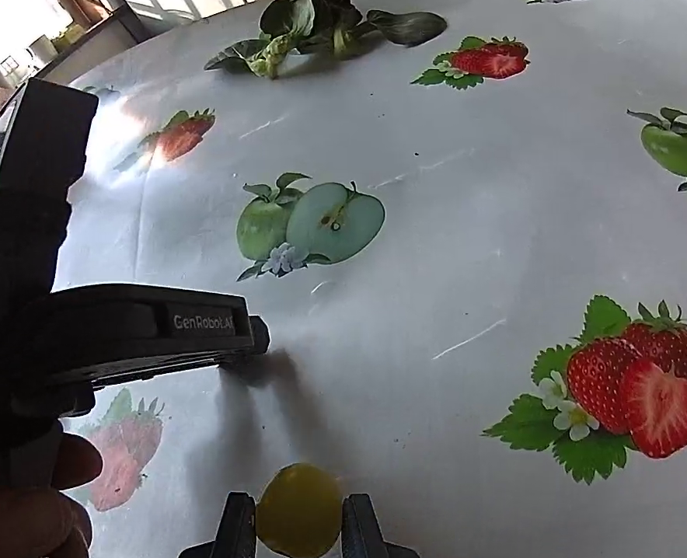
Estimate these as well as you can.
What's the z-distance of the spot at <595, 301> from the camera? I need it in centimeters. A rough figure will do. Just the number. 19
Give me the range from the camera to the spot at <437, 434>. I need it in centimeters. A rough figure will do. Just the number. 17
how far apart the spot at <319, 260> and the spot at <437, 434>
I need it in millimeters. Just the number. 123
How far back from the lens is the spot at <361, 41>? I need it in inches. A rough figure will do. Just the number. 15
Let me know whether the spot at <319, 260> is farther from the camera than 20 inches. No
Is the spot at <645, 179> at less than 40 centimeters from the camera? Yes
